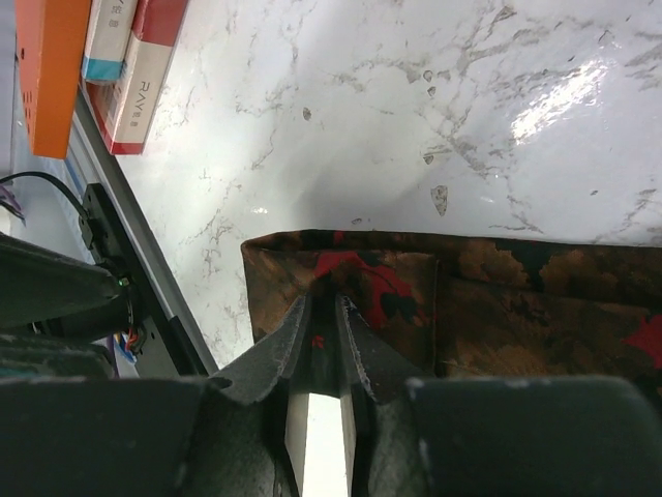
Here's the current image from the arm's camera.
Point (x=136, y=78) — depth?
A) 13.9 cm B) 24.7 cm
B

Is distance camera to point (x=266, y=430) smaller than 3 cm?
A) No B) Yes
A

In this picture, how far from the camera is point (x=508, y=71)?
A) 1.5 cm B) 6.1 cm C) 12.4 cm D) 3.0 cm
C

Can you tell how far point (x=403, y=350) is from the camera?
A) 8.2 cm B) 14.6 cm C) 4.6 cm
B

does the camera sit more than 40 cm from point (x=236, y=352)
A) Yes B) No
B

